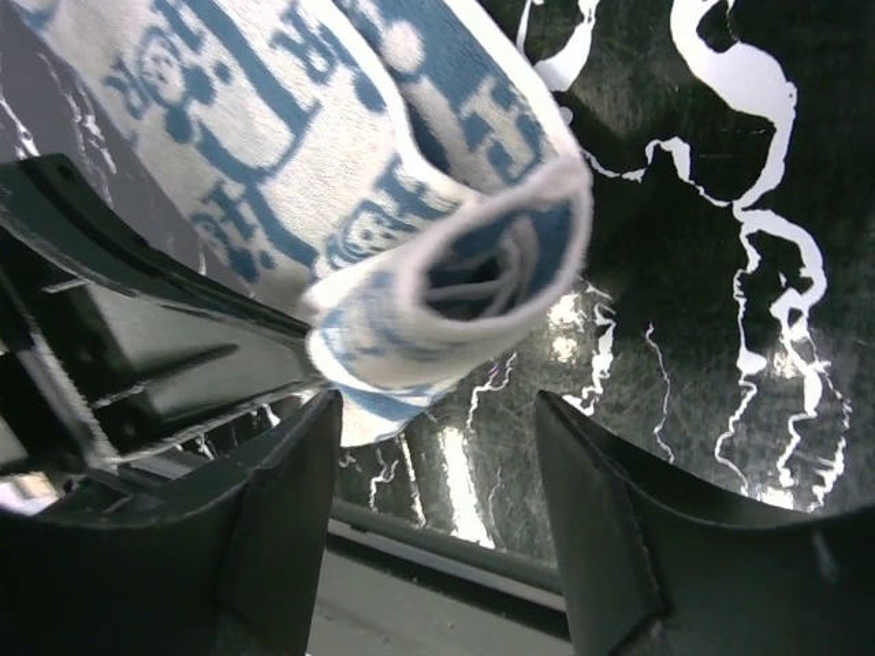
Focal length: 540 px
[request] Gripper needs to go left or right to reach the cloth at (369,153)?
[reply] left
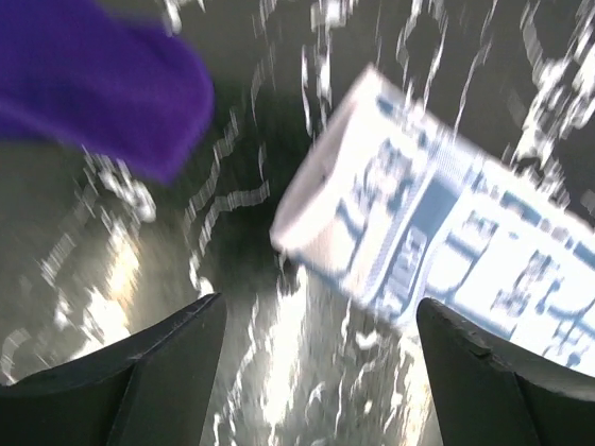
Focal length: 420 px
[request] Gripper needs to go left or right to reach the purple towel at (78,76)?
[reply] left
